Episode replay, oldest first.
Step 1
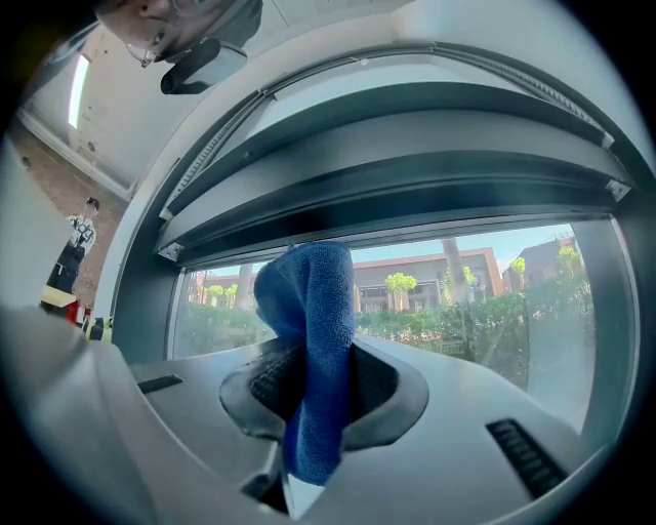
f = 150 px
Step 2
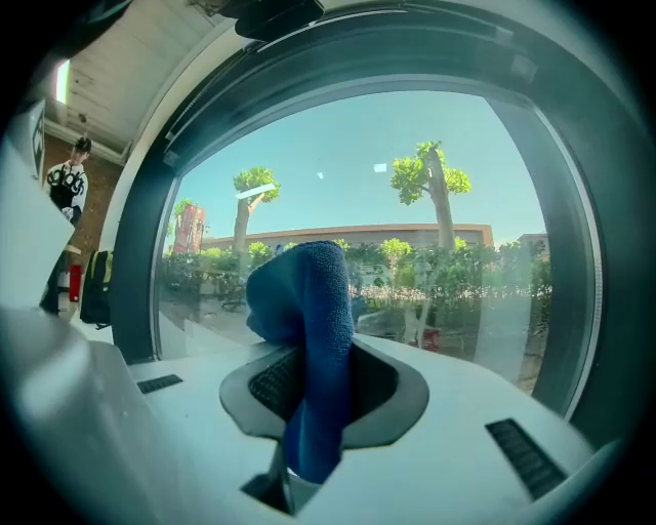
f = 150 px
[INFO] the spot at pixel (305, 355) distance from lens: 81 mm
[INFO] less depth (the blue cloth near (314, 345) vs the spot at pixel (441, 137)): The blue cloth near (314, 345)
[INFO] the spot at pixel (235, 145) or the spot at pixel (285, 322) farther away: The spot at pixel (235, 145)
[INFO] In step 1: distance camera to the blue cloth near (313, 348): 79 mm
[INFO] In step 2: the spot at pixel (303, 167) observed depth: 231 mm
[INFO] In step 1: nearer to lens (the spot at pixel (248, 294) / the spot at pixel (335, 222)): The spot at pixel (335, 222)
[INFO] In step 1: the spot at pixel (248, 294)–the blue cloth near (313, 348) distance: 185 mm
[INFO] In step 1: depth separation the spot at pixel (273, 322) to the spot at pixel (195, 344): 122 mm
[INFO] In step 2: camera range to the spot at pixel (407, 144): 182 mm
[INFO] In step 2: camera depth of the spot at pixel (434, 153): 174 mm
